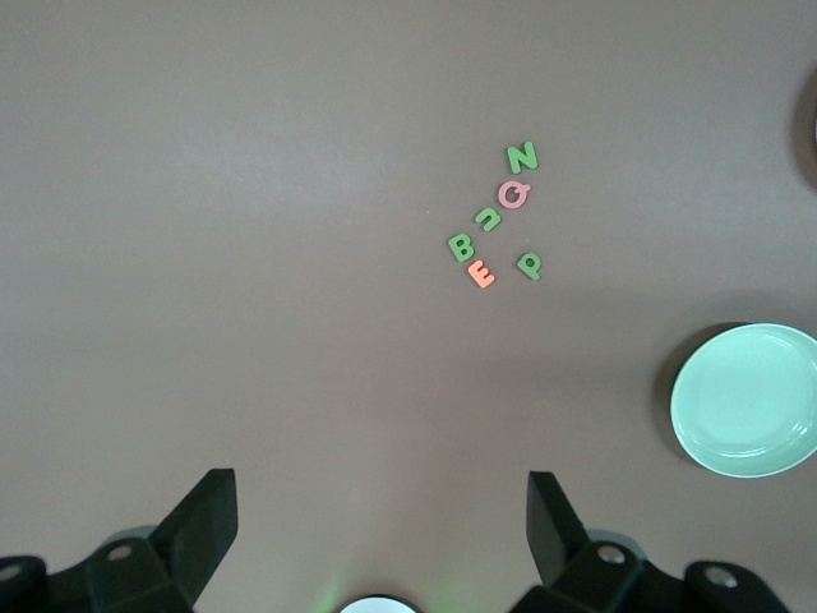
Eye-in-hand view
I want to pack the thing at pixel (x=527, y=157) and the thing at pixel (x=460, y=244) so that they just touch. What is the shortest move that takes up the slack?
4 inches

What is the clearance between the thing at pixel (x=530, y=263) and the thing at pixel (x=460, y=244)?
2 inches

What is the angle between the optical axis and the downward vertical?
11 degrees

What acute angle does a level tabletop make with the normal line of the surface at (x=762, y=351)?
87 degrees

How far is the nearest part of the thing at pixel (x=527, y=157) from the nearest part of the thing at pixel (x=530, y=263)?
4 inches

